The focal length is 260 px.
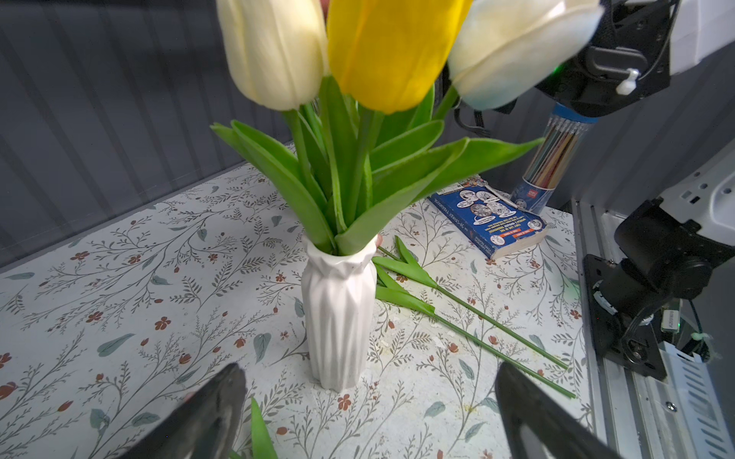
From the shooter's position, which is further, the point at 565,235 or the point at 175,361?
the point at 565,235

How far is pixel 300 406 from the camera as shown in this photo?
258 millimetres

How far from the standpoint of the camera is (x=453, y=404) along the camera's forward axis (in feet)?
0.89

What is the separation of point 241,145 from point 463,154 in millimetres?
97

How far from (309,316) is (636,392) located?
384 mm

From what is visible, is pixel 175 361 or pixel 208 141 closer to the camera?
pixel 175 361

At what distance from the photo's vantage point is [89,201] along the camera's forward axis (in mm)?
422

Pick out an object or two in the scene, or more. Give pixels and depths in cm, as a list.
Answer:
- white ribbed vase (338, 313): 18.6 cm

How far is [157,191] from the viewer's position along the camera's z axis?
1.660 feet

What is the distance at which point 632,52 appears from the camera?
0.19 meters

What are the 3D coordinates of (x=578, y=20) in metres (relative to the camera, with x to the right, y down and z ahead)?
(0.061, -0.056, 0.074)

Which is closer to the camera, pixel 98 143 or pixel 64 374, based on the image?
pixel 64 374

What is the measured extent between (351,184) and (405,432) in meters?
0.24

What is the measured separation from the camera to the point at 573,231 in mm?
517

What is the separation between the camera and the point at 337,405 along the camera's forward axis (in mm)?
261

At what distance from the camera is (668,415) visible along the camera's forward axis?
0.28m

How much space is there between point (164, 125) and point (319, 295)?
0.51m

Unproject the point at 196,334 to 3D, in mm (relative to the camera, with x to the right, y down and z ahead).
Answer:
(-200, 116, 302)
